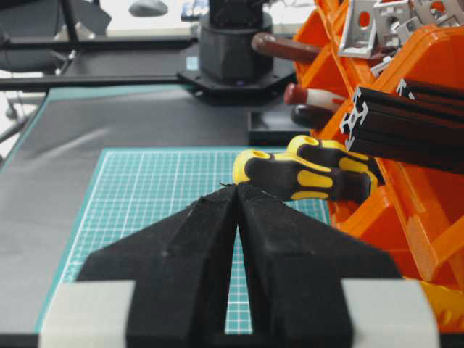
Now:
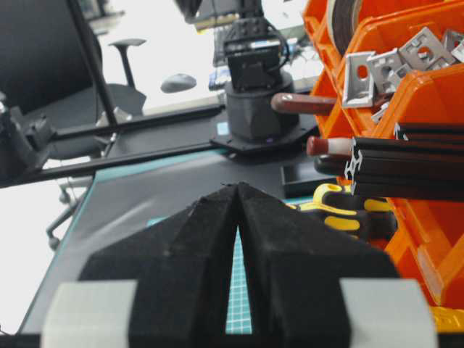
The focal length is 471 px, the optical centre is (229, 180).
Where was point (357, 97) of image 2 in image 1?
[354, 46]
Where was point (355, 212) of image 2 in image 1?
[330, 169]
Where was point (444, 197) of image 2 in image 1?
[443, 167]
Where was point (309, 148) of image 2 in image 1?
[286, 96]
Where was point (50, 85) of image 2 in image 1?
out of view
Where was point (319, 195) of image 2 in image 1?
[294, 146]
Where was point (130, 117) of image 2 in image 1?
[92, 35]
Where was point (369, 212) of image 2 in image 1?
[343, 170]
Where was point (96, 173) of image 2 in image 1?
[49, 91]
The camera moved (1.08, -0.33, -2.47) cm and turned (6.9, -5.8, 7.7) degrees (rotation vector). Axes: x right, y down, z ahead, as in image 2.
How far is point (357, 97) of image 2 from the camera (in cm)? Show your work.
In image 1: (354, 46)
Lens distortion: small
With the camera's turn undone = (354, 46) rotated by (-6.9, 5.8, -7.7) degrees = (386, 84)
Disparity in x = 386 - 357 = 29 px
Pixels from centre = 386 - 229 = 157 px
Depth = (focal length * move right - pixels from centre * move ahead) / disparity = (471 * 1.08 - 157 * (-2.47)) / 29 = (508.68 - (-387.79)) / 29 = 896.47 / 29 = 30.9 cm
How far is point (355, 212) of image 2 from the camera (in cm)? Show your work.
In image 1: (330, 169)
Lens distortion: small
With the camera's turn undone = (330, 169) rotated by (-6.9, 5.8, -7.7) degrees = (383, 209)
Disparity in x = 383 - 355 = 28 px
Pixels from centre = 383 - 229 = 154 px
Depth = (focal length * move right - pixels from centre * move ahead) / disparity = (471 * 1.08 - 154 * (-2.47)) / 28 = (508.68 - (-380.38)) / 28 = 889.06 / 28 = 31.8 cm
